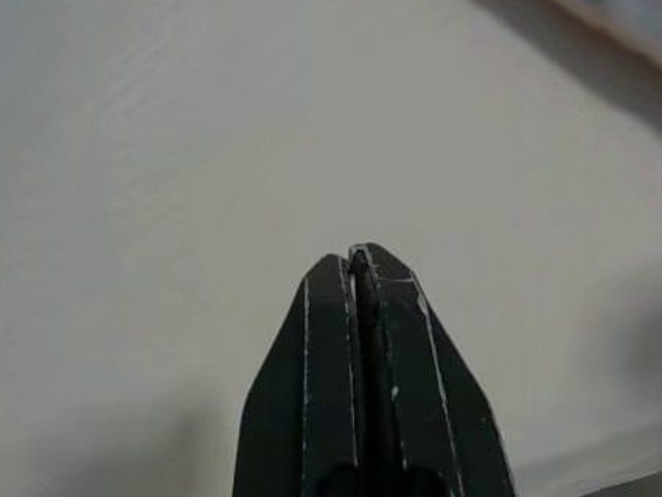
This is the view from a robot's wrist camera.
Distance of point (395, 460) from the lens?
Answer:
Roughly 2.7 inches from the viewpoint.
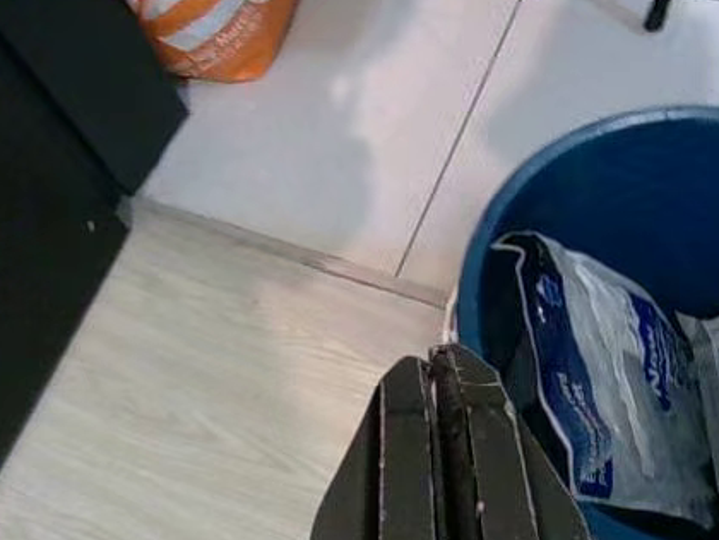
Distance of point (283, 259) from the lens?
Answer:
Roughly 32.0 inches from the viewpoint.
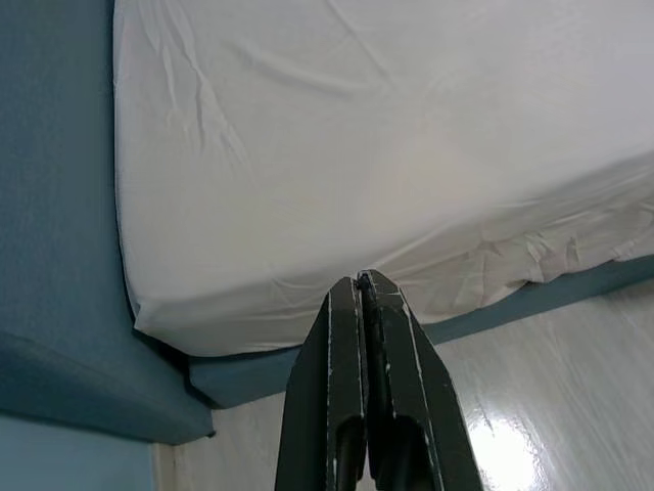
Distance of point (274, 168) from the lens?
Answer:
Roughly 21.6 inches from the viewpoint.
